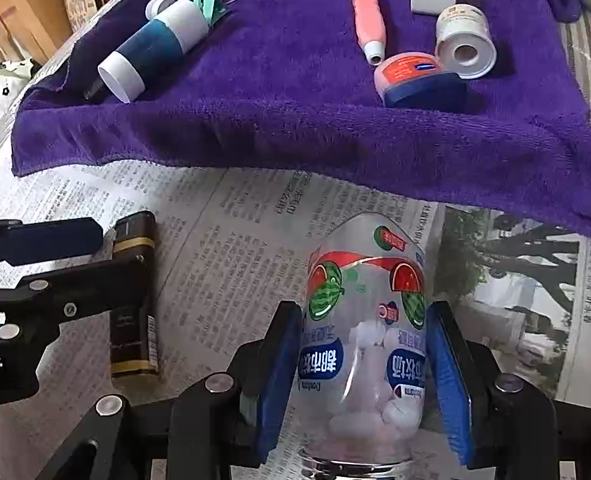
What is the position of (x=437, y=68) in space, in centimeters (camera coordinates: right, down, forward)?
(5.9, -7.4, 14.1)

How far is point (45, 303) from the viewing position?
0.343 feet

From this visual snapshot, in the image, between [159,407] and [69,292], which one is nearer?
[159,407]

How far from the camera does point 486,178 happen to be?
11.8 cm

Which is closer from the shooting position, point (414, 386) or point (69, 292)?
point (414, 386)

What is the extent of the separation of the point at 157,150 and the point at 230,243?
0.064 m

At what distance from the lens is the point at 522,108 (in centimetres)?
12.7

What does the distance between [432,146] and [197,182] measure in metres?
0.111

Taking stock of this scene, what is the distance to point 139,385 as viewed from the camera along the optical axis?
135mm

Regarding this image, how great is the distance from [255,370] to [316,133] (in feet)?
0.274

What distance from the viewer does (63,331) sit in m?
0.157

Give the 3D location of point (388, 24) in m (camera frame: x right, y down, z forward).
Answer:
(0.052, -0.130, 0.195)

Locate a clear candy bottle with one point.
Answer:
[366, 350]

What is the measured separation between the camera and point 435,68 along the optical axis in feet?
0.463

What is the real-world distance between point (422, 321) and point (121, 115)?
16.0 centimetres

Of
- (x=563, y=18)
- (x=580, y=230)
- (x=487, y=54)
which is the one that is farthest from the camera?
(x=563, y=18)

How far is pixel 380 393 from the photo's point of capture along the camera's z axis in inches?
3.41

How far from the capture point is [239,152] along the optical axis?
6.31 inches
